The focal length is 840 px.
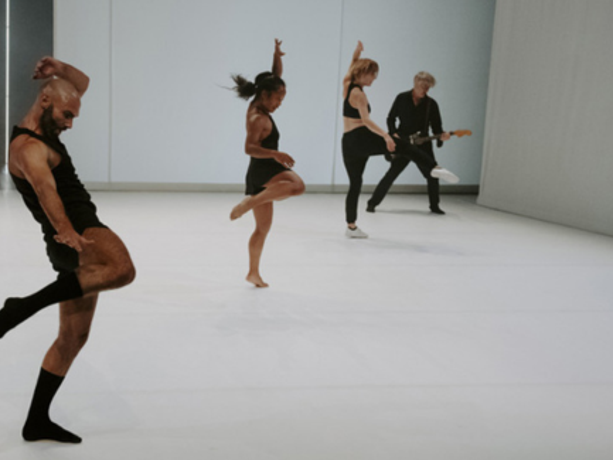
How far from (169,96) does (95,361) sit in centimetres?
747

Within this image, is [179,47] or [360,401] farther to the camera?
[179,47]

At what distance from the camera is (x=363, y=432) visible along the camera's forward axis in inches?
124

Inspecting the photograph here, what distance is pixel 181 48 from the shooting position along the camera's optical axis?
10.8 m

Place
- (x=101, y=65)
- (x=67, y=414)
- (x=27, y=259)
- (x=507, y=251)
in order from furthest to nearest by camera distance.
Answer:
(x=101, y=65), (x=507, y=251), (x=27, y=259), (x=67, y=414)

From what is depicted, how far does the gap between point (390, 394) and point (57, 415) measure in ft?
4.54

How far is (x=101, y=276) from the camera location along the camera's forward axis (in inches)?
103

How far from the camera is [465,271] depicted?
638cm

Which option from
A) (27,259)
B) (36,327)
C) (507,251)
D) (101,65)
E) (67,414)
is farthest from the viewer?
(101,65)

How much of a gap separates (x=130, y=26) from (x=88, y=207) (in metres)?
8.29

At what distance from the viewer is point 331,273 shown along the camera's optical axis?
603 cm

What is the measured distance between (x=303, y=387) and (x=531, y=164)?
22.8 ft

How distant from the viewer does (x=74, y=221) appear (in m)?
2.73

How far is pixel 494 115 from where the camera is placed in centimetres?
1055

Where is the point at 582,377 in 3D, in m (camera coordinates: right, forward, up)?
(1.29, 4.01, -0.69)

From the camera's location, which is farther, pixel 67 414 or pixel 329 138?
pixel 329 138

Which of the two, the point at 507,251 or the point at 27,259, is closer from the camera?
the point at 27,259

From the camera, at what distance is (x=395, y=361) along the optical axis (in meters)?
4.06

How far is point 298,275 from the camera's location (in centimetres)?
594

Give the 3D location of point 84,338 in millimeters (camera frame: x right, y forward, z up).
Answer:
(-768, 2849, -377)

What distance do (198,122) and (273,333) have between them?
696 cm

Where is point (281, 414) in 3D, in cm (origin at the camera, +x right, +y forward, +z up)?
(-10, 329, -72)

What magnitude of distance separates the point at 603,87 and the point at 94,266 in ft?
23.7
